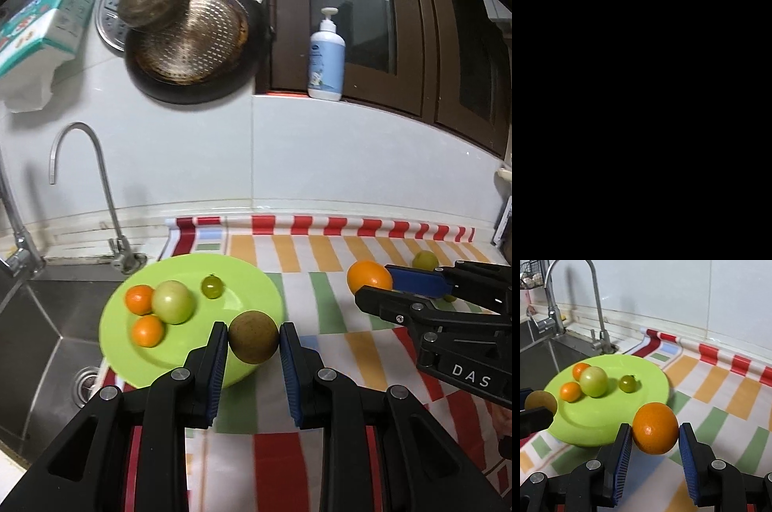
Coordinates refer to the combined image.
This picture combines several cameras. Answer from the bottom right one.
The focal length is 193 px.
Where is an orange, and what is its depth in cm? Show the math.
Location: (655, 428)
Edges: (632, 428), (678, 428)
Size in pixels = 678 - 632 = 46 px
Real size ≈ 2.9 cm
Distance = focal length · real size / size in pixels = 193 · 2.9 / 46 = 12.2 cm
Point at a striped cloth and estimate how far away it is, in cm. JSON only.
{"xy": [745, 411], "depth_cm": 27.6}
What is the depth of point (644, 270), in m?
0.388
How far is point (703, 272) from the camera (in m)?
0.313
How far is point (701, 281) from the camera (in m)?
0.325
